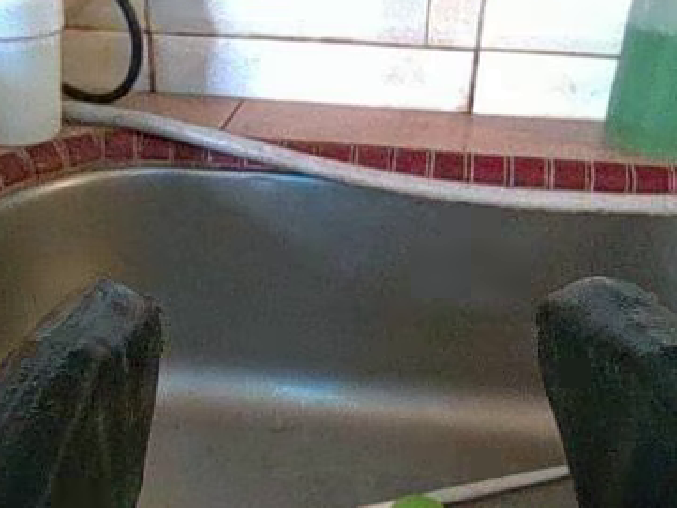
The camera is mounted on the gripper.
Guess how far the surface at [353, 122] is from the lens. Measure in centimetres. 42.6
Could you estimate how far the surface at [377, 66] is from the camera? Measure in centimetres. 43.9
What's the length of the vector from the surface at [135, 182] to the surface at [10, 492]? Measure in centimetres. 33.3
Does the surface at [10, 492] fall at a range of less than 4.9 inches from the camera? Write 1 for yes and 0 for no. 1
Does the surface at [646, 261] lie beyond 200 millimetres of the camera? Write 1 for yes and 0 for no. 1
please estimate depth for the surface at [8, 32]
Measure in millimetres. 340
